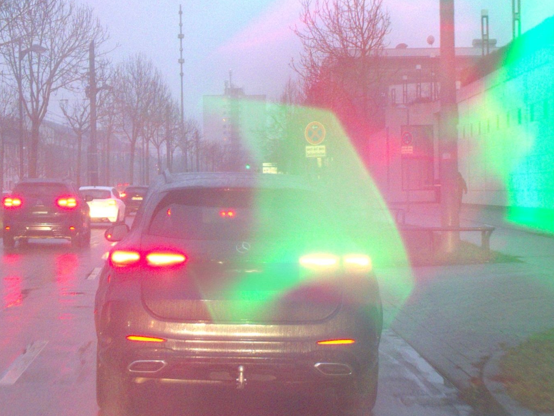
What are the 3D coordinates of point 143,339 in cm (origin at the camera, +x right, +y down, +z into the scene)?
(-78, 76, 818)

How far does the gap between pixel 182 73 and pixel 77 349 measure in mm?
1727

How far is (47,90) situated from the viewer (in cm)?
5316

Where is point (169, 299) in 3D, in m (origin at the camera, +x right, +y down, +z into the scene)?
(-0.63, 0.53, 8.20)

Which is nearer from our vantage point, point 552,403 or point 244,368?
point 244,368

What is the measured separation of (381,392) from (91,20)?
47444mm

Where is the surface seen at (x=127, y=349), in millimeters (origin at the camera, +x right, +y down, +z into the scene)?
(-875, 823, 8173)

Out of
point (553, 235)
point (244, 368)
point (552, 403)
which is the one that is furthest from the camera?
point (553, 235)

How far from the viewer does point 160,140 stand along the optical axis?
8.23 m

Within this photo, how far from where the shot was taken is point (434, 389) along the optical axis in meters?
8.20

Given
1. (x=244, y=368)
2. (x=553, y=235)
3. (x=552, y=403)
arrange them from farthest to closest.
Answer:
1. (x=553, y=235)
2. (x=552, y=403)
3. (x=244, y=368)

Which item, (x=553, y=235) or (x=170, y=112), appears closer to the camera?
(x=170, y=112)

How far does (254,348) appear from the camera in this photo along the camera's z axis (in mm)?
8165

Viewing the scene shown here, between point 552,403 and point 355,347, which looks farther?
point 552,403

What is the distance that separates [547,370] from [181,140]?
11.9 ft

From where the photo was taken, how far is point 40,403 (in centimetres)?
805

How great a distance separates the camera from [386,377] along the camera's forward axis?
27.0 feet

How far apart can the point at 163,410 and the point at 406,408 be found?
1.42 m

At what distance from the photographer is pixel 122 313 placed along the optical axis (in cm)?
811

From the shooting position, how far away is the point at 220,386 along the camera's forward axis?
26.8 ft

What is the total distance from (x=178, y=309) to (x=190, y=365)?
0.33 metres

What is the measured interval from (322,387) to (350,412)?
0.72 ft

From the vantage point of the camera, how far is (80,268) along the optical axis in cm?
813
